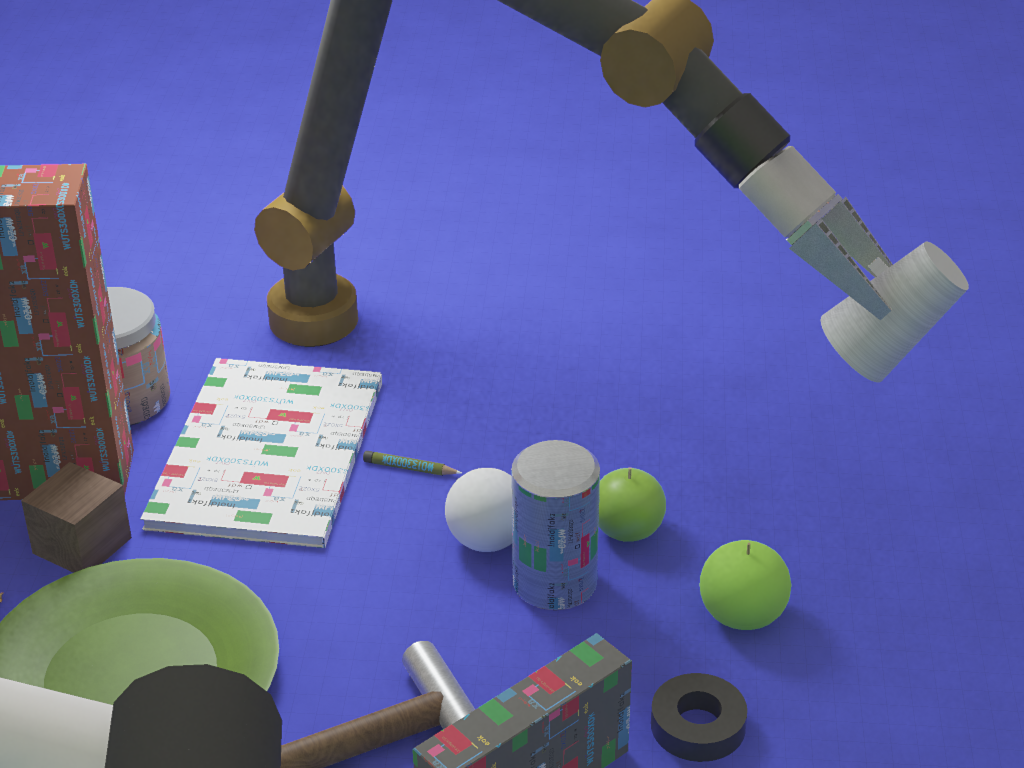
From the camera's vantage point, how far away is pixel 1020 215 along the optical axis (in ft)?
6.282

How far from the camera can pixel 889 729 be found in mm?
1361

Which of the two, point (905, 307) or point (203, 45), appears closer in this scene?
point (905, 307)

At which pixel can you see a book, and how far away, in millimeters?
[265, 453], 1599 millimeters

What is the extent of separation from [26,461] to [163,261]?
0.367 m

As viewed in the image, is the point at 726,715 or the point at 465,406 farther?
the point at 465,406

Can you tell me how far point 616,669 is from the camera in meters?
1.283

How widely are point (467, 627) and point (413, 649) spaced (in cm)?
6.7

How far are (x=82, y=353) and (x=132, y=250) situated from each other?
0.409m

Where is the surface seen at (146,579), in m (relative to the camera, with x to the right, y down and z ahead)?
(-0.285, 0.152, 1.473)

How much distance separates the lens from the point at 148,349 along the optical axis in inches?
63.59

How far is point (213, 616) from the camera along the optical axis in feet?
4.745

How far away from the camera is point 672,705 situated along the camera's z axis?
1355mm

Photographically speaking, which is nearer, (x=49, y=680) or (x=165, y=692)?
(x=165, y=692)

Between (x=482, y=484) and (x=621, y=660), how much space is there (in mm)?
241

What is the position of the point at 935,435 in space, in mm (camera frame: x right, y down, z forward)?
(365, 44, 1631)

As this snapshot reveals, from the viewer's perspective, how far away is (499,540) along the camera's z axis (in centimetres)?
148.4

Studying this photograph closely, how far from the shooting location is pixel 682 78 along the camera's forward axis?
1.424 meters
